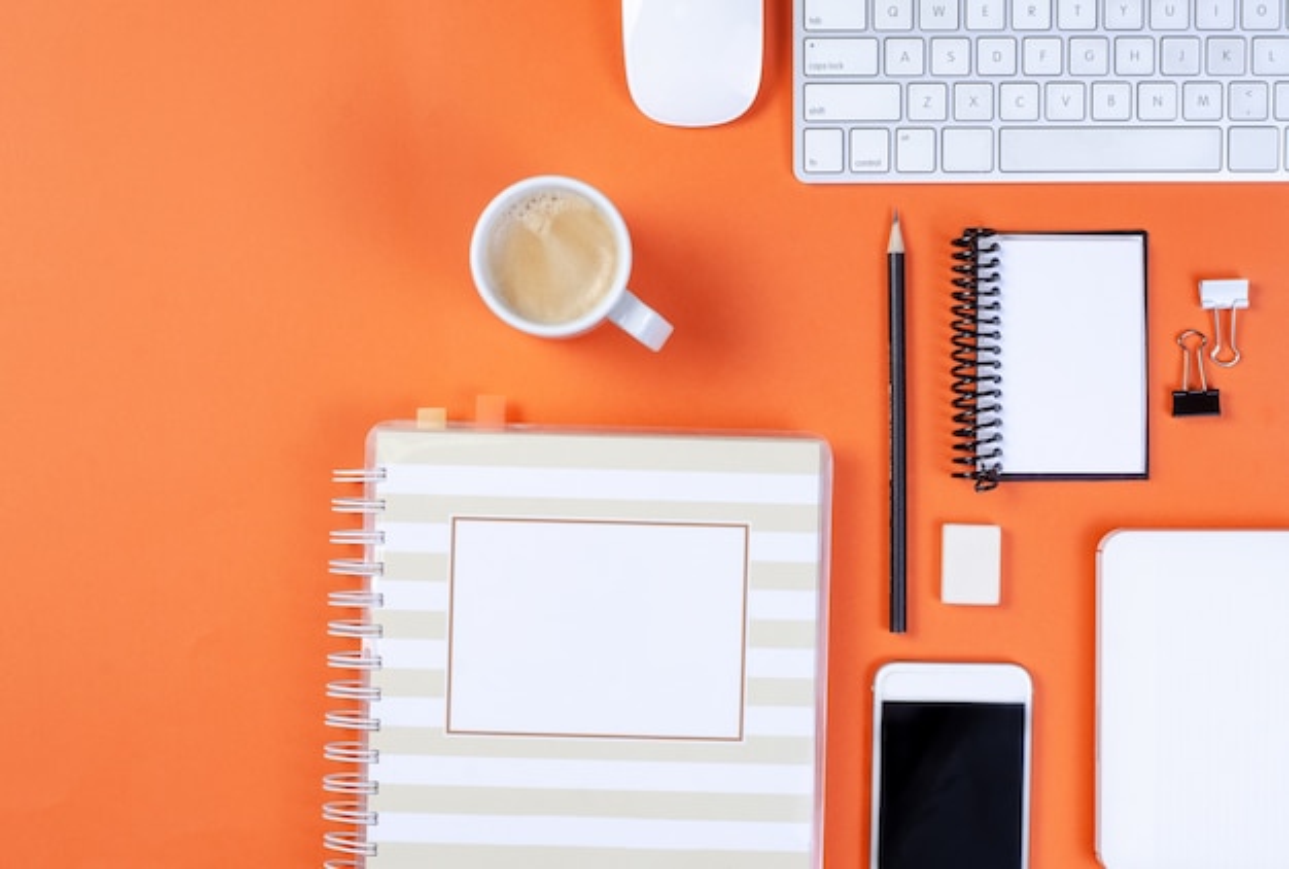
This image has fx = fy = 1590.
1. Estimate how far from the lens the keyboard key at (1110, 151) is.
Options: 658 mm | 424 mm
658 mm
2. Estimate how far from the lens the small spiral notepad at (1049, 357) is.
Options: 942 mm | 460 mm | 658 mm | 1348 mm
658 mm
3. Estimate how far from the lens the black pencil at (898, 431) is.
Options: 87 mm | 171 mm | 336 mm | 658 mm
658 mm
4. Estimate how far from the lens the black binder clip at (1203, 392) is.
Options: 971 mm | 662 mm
662 mm
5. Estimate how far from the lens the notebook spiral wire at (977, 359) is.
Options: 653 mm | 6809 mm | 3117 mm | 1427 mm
653 mm
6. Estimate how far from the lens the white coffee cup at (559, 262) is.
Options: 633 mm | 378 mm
633 mm
